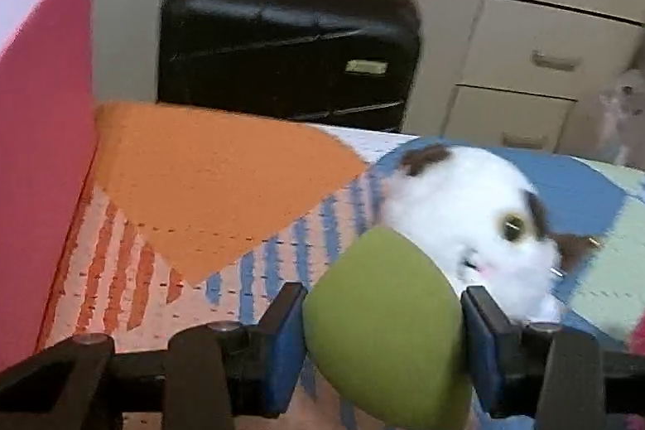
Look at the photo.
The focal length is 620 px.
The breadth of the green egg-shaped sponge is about 0.048 m.
